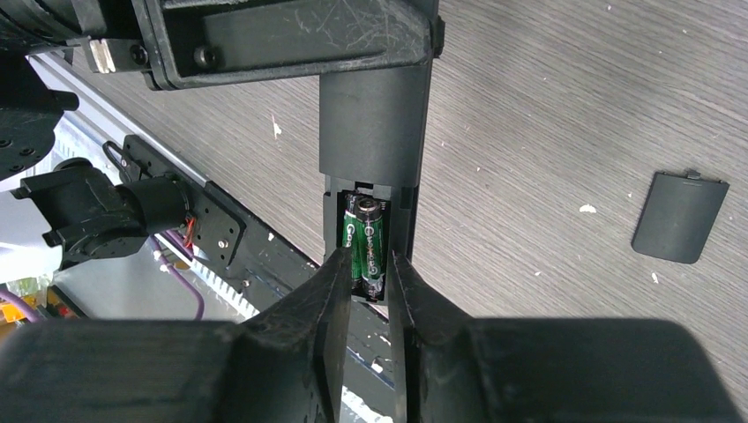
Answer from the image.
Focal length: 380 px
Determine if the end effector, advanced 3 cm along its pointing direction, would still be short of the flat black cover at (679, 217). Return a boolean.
True
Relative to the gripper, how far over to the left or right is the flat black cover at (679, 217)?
20.0 cm to the right.
